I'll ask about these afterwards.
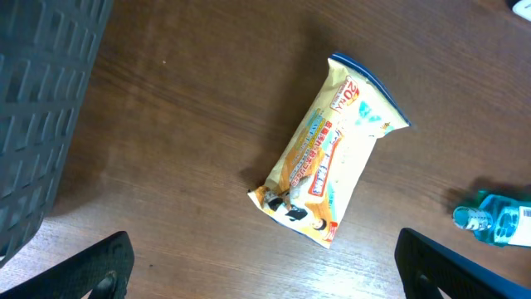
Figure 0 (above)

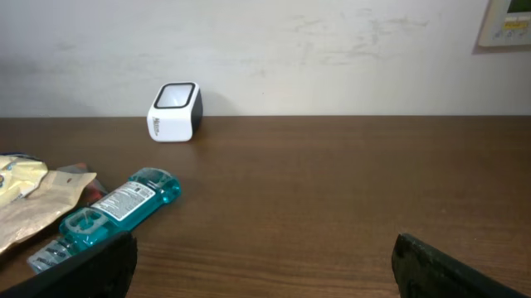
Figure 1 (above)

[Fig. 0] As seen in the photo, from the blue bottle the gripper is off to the left.
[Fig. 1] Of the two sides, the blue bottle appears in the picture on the left.
